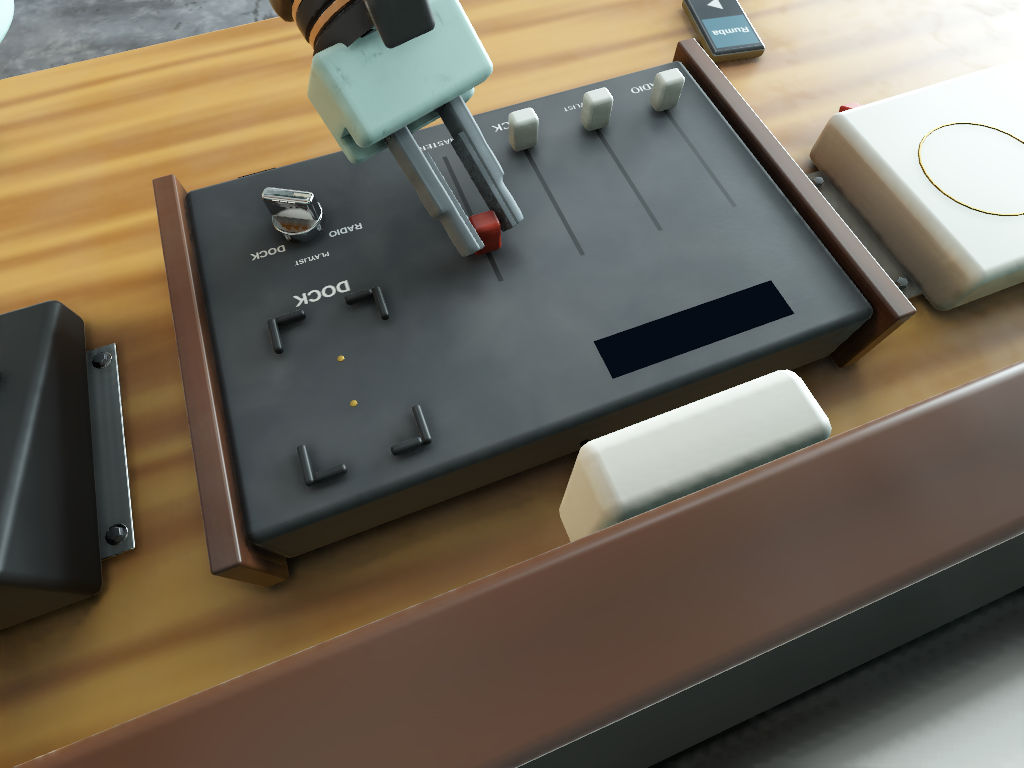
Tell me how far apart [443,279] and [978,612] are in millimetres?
298

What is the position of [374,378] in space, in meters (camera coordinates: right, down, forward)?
(-0.078, -0.003, 0.315)

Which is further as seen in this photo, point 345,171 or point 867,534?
point 345,171

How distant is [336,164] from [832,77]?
1.488 ft

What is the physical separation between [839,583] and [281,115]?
0.556 meters

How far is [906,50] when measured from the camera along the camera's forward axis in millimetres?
528

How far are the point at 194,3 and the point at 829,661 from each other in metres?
2.685

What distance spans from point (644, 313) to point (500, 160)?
152 millimetres

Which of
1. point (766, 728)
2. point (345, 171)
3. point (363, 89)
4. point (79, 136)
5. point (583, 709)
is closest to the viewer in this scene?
point (583, 709)

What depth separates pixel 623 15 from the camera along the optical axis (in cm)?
55.1

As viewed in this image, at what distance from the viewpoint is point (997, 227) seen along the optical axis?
38.1 cm

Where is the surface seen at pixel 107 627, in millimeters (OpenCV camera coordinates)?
(-229, 138, 315)

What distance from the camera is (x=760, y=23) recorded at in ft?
1.790

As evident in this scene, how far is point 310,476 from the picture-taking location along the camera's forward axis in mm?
285

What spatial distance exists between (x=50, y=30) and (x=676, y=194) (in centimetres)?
259.4

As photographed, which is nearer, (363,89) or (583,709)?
(583,709)

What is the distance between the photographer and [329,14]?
10.72 inches

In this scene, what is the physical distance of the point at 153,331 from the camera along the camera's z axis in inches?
15.66

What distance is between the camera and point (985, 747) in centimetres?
4.9

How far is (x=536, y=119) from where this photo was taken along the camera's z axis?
0.370m

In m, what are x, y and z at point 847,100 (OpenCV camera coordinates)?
(0.300, -0.254, 0.499)

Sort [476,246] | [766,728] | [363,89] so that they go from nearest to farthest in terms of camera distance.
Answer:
[766,728]
[363,89]
[476,246]

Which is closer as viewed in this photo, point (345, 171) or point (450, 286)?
point (450, 286)
